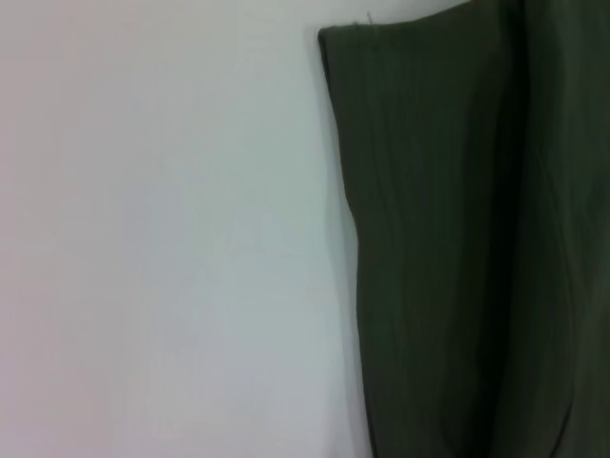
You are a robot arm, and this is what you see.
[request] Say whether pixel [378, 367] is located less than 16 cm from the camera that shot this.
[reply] no
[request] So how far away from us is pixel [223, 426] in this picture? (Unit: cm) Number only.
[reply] 17.6
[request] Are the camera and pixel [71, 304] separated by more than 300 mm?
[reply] no
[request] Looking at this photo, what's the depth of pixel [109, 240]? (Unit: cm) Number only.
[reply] 17.3
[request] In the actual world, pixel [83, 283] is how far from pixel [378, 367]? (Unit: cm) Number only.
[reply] 10.0
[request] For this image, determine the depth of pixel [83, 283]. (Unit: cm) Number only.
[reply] 16.9
